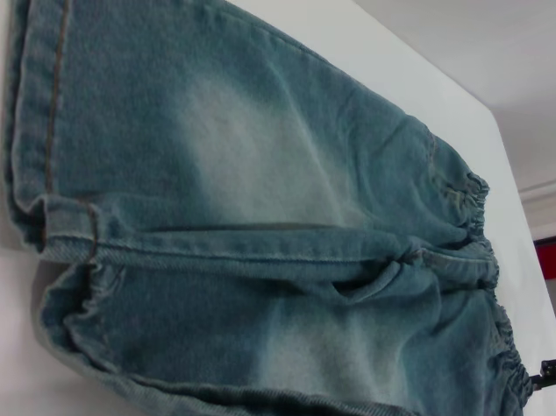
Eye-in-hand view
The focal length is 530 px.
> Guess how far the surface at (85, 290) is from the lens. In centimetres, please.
18.6 centimetres
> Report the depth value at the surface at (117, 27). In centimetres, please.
25.1 centimetres
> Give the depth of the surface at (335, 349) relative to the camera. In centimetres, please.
29.3 centimetres
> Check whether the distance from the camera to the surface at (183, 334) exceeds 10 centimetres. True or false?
true
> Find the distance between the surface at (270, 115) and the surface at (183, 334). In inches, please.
6.1 inches
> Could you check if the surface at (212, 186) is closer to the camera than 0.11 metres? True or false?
false
